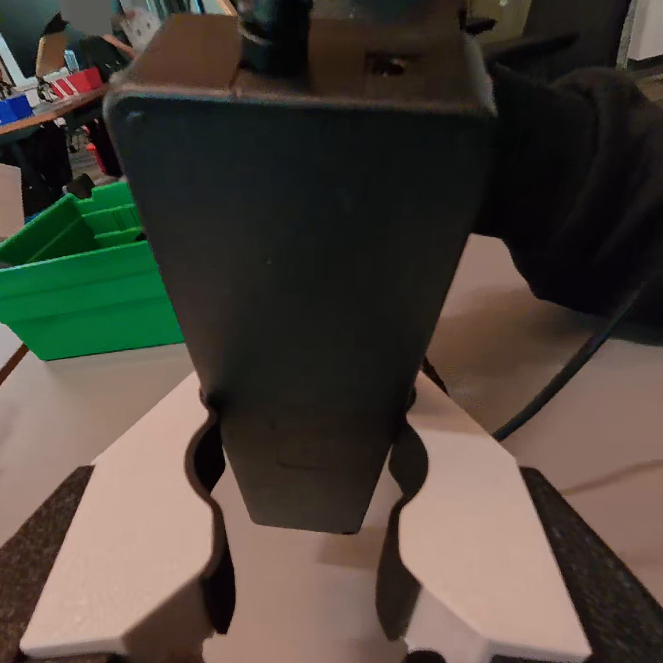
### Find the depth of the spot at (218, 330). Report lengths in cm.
8.3cm

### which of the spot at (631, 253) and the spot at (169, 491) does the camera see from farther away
The spot at (631, 253)

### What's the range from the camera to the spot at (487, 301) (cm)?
38.6cm

